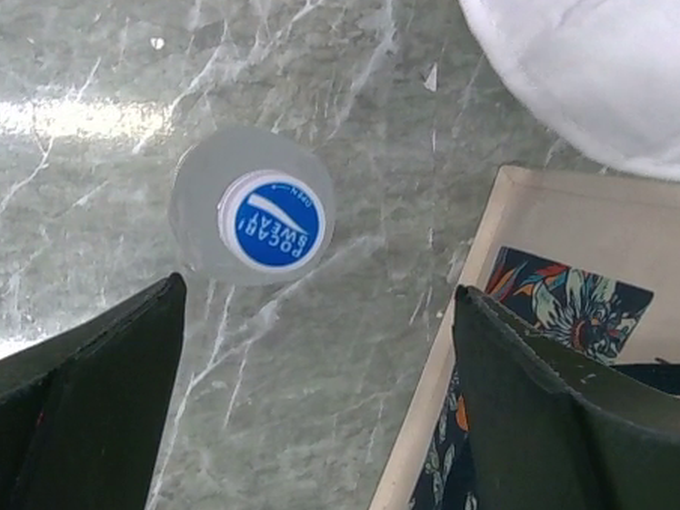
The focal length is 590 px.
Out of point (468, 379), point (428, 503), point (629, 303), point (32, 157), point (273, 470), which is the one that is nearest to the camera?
point (468, 379)

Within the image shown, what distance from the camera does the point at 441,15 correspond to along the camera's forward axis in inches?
15.18

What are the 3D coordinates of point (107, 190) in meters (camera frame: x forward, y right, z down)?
(0.350, -0.139, -0.039)

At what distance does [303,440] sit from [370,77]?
0.248 m

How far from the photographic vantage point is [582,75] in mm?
109

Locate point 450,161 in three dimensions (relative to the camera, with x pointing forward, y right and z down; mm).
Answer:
(404, 76, -64)

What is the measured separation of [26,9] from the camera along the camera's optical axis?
323mm

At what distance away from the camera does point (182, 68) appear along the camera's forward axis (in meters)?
0.350

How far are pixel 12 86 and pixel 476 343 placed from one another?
0.316 meters

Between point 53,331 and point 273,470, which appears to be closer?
point 53,331

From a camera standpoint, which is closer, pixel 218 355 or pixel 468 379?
pixel 468 379

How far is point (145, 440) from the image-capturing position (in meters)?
0.123

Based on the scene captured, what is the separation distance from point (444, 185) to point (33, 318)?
273 mm

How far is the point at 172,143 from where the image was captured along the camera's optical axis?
355 millimetres

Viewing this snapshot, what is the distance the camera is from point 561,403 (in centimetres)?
7.8

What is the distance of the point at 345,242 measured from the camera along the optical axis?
0.393 m

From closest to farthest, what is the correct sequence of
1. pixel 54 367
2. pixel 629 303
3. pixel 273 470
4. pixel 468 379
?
pixel 54 367 < pixel 468 379 < pixel 629 303 < pixel 273 470

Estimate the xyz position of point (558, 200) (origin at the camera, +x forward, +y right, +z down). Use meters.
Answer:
(0.358, 0.134, -0.033)

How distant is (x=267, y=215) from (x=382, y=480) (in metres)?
0.315

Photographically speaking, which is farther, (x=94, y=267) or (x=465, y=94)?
(x=465, y=94)

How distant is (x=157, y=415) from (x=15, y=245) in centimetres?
26.4

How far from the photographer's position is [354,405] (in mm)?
413

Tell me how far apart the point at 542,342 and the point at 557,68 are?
5.2cm
